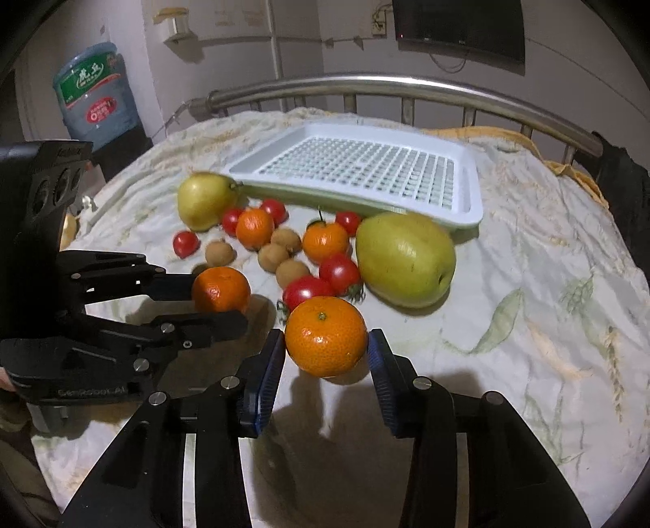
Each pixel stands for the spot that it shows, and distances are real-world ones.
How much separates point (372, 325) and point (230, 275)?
98mm

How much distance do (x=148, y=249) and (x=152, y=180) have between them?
0.237 m

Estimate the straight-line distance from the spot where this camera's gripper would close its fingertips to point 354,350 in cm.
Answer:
2.6

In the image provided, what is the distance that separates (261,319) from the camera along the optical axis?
6.98 inches

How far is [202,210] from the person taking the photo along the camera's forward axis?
0.240m

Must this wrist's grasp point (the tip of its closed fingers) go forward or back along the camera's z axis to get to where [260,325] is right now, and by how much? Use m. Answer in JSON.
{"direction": "forward", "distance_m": 0.045}

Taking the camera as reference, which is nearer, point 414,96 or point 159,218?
point 159,218

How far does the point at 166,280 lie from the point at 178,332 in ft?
0.175

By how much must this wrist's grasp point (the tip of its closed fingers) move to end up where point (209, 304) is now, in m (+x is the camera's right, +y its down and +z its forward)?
(-0.066, -0.018, 0.003)

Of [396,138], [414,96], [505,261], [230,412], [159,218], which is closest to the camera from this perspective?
[230,412]

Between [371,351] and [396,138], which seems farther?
[396,138]

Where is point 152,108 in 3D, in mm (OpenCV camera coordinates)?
(-551, -528, 536)

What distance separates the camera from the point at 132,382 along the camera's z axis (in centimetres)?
7.1

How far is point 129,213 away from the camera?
322 millimetres

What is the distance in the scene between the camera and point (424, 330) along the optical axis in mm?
160

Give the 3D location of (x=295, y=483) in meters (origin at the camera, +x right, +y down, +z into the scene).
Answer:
(-0.015, 0.115, 0.099)

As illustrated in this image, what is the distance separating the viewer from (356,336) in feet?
0.356

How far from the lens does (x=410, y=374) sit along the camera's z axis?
81 millimetres

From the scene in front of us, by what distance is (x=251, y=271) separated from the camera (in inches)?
8.25

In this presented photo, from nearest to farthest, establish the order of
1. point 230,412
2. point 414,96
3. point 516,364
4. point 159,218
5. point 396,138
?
point 230,412, point 516,364, point 159,218, point 396,138, point 414,96

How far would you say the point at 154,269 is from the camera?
14.1 cm

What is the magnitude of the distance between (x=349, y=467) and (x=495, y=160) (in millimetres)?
466

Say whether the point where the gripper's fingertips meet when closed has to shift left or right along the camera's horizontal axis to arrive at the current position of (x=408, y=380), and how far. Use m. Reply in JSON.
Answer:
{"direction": "right", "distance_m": 0.029}

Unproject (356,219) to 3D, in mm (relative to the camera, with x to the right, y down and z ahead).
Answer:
(31, -48, 228)

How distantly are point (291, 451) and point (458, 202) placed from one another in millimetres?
286

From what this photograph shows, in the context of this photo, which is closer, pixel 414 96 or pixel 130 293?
pixel 130 293

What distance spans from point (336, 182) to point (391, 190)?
6.8 centimetres
